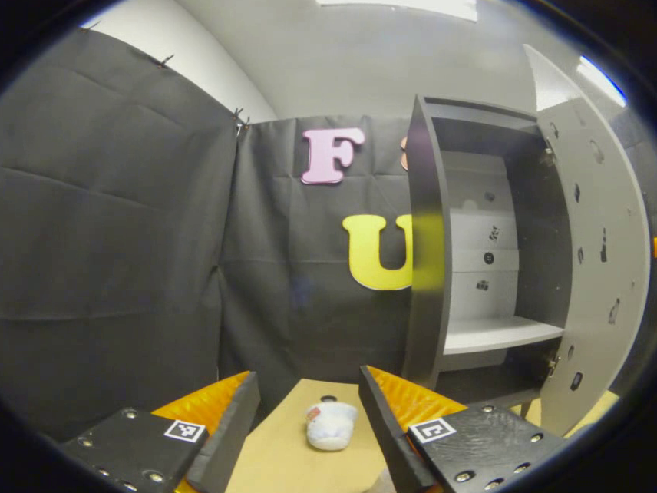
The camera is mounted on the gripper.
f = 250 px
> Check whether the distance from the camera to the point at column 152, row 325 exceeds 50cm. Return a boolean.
True
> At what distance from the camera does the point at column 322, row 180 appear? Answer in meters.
1.044m.
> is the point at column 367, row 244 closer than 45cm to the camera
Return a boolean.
False
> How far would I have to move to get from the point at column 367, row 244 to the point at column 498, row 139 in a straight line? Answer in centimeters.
66.7cm.
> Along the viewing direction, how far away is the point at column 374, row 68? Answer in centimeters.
196.8cm.
